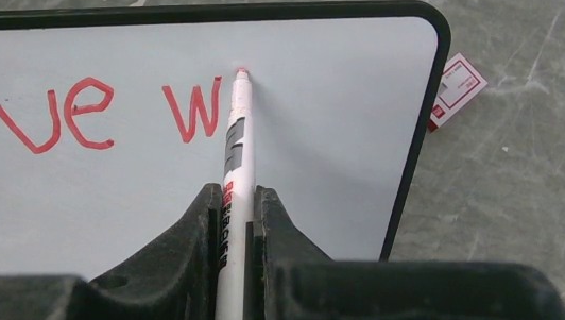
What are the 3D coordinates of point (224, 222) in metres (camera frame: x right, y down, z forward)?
(-0.016, 0.017, 0.129)

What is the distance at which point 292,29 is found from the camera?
182 millimetres

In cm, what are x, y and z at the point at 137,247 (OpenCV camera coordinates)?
(-7.5, 4.5, 23.5)

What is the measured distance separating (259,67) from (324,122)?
4.4cm

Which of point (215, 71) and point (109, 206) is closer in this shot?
point (215, 71)

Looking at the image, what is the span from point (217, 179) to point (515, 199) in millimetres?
285

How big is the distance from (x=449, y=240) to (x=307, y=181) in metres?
0.189

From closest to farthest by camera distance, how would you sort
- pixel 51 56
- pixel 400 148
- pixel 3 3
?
pixel 51 56, pixel 400 148, pixel 3 3

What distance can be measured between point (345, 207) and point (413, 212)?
13.8cm

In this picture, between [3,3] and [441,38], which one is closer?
[441,38]

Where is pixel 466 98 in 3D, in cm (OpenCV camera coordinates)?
(15.5, -5.2, 39.5)

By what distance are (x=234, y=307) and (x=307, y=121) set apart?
12.0cm

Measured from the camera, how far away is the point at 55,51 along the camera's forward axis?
16.6 centimetres

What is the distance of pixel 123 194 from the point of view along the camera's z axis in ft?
0.703

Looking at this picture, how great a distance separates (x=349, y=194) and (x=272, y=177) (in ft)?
0.153

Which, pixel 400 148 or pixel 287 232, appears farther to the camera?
pixel 400 148

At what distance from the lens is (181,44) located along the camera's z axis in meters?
0.175

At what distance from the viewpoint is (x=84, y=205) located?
21.4 cm

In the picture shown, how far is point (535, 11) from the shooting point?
45.4 centimetres

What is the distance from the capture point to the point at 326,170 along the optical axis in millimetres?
234

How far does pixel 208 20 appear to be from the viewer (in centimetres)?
17.2

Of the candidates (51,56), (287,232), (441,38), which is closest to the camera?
(287,232)

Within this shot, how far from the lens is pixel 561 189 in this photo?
40.5 cm
